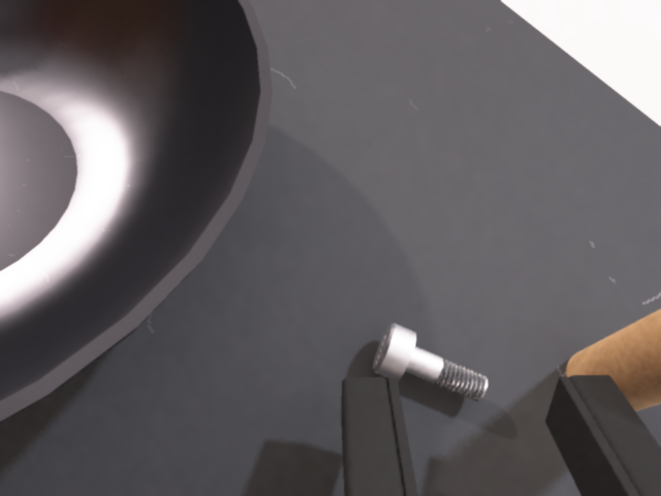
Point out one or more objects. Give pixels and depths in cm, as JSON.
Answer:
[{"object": "bolt", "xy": [423, 365], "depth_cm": 13.7}]

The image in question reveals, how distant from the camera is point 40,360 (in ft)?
0.349

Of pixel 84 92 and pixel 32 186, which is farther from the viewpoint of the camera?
pixel 84 92

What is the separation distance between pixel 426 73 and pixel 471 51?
0.034 meters

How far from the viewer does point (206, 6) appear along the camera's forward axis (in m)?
0.152

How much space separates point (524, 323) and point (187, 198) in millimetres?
116

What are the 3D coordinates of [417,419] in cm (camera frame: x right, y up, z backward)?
(2.5, -4.9, -14.1)

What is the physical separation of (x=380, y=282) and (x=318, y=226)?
0.094ft

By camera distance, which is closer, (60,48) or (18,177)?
(18,177)

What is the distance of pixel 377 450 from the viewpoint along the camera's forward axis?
98 mm

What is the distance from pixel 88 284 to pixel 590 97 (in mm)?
234

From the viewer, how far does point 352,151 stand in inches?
7.44

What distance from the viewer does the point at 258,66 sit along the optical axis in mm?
127

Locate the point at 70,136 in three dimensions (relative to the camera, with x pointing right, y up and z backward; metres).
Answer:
(-0.087, 0.037, -0.163)

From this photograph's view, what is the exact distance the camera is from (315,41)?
21.8 cm

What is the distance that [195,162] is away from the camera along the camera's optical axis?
14.3cm

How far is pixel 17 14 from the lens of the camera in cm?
17.2

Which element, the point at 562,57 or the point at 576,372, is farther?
the point at 562,57
